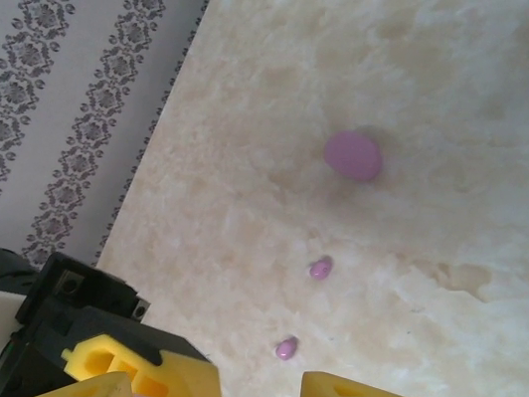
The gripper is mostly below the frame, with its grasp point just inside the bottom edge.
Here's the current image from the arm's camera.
Where does the rounded purple case at pixel (x=354, y=156) sit laterally compared with the fingertips, in m? 0.14 metres to the right.
How much farther forward along the gripper's axis is the rounded purple case at pixel (x=354, y=156) than the fingertips, in m? 0.31 metres.
